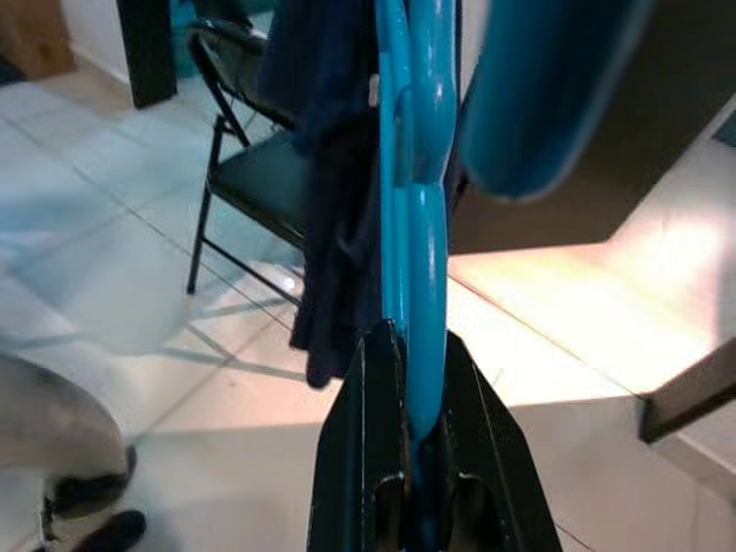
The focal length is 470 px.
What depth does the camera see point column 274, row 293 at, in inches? Point column 274, row 293 sits about 47.1 inches away.
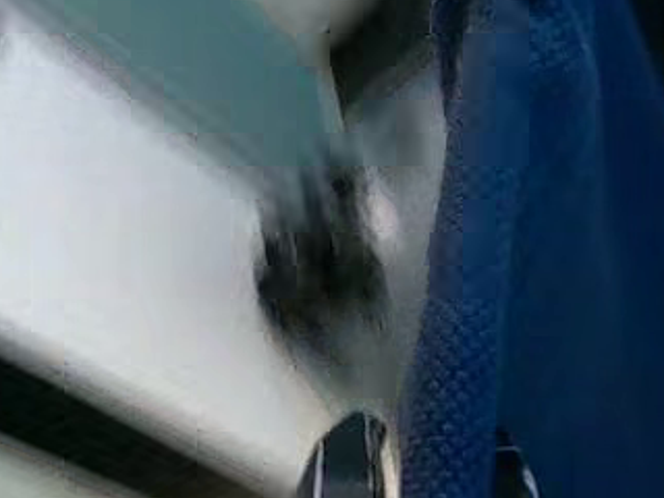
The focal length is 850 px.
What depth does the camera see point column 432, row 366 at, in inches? Point column 432, row 366 sits about 3.1 inches away.
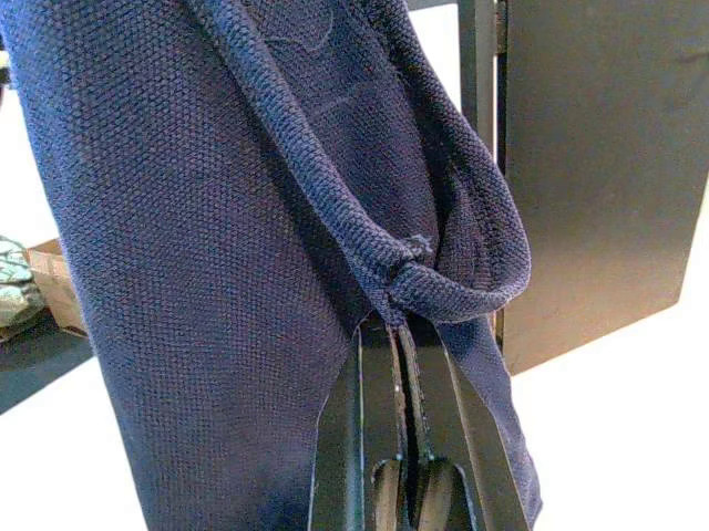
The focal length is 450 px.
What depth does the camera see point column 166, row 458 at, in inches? Point column 166, row 458 sits about 4.1 inches away.
